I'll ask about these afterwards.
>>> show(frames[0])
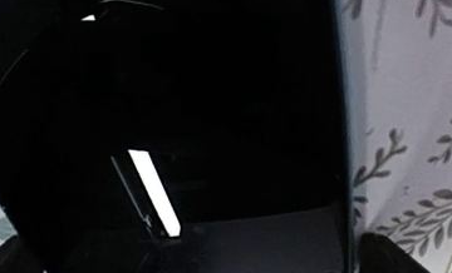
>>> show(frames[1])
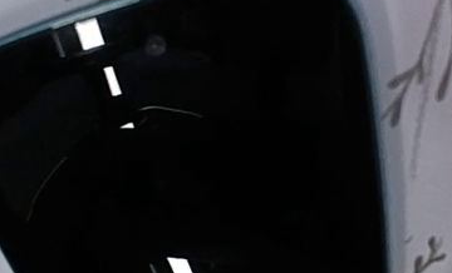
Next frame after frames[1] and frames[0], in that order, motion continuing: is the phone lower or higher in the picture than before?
higher
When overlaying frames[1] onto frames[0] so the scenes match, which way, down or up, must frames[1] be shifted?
up
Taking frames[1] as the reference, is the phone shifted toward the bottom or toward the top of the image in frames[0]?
toward the top
